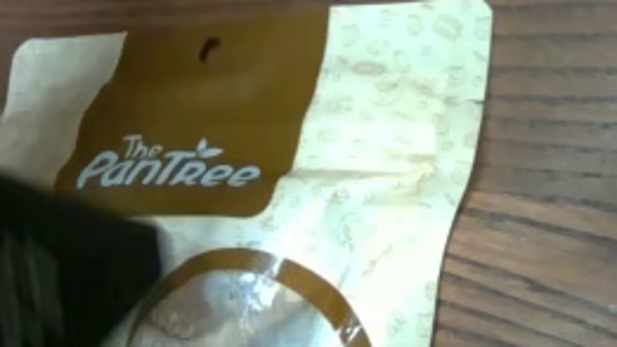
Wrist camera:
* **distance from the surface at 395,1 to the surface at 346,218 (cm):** 6
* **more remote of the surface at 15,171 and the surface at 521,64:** surface at 15,171
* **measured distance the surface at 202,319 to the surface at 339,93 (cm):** 7
